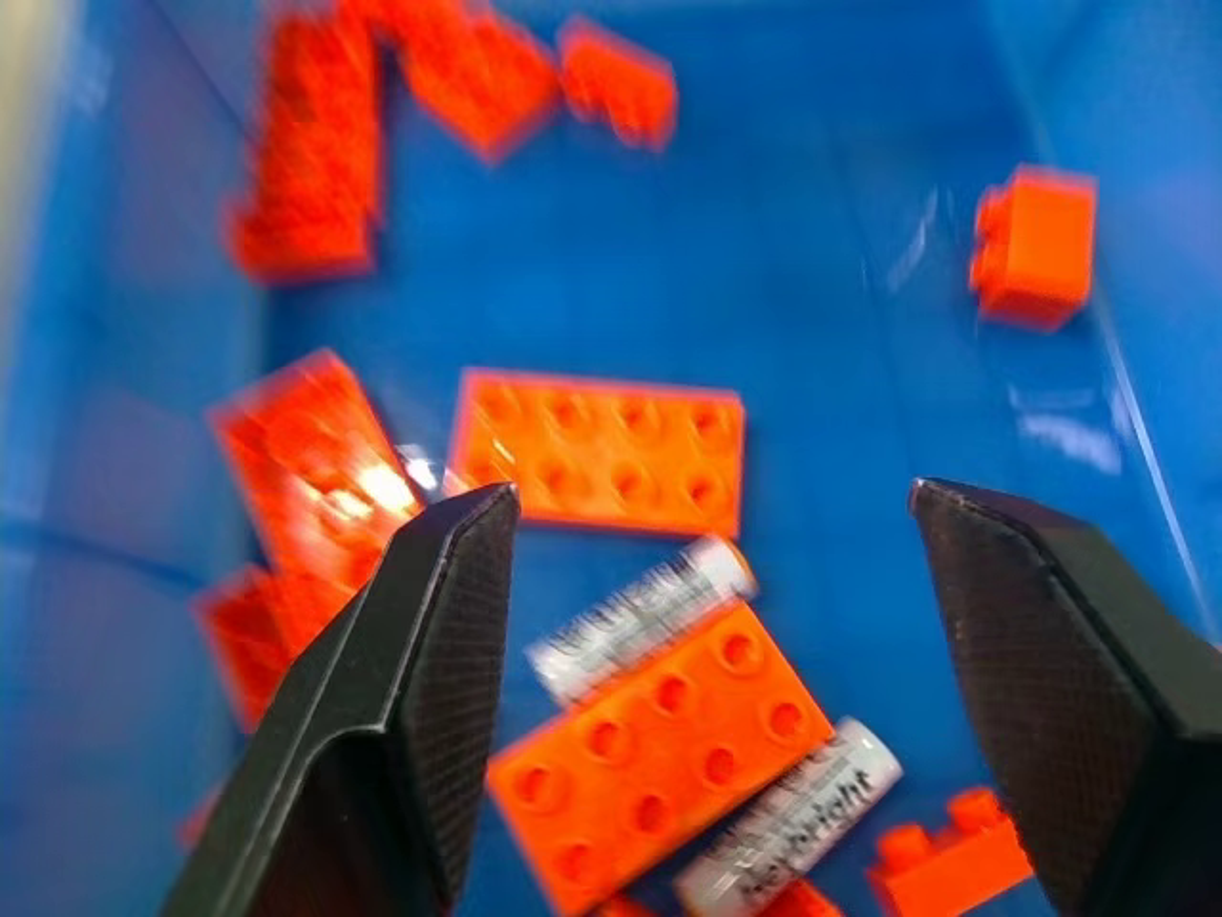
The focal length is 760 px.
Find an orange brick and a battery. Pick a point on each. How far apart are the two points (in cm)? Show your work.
Orange brick: pixel (631, 772), depth ≈ 13.1 cm
Battery: pixel (808, 810), depth ≈ 13.3 cm
Gap in the image plane ≈ 3.2 cm
Depth gap = 13.3 - 13.1 = 0.2 cm
Distance = √(gap in the image plane² + depth gap²) = √(3.2² + 0.2²) = 3.2 cm
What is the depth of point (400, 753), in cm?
5.9
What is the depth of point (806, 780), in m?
0.134
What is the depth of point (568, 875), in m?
0.126
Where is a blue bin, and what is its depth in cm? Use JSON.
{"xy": [778, 258], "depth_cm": 18.1}
